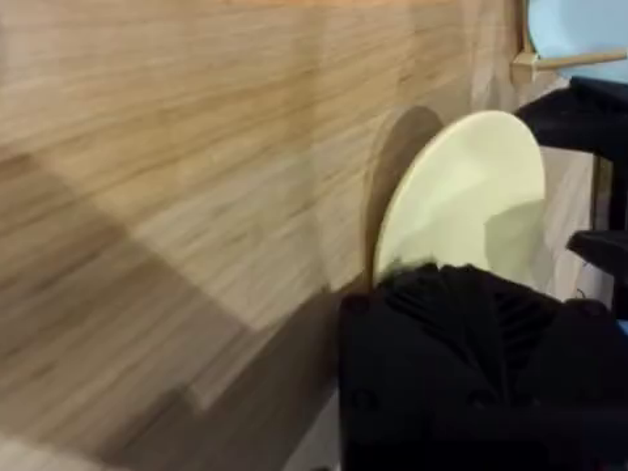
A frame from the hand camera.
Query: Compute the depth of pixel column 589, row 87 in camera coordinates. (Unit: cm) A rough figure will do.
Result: Depth: 28 cm.
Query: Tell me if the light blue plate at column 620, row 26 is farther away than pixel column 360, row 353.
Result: yes
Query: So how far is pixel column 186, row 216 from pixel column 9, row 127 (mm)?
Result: Around 39 mm.
